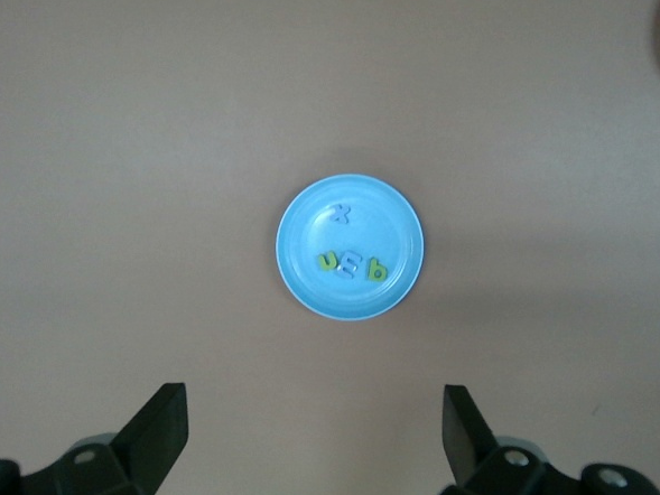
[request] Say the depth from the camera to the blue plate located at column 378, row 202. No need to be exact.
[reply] 60 cm
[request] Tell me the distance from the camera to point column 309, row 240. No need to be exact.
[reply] 61 cm
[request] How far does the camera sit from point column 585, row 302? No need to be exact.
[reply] 61 cm
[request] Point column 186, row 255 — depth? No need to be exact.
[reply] 62 cm
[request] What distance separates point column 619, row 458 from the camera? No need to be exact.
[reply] 64 cm
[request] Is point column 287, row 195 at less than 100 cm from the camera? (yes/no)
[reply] yes
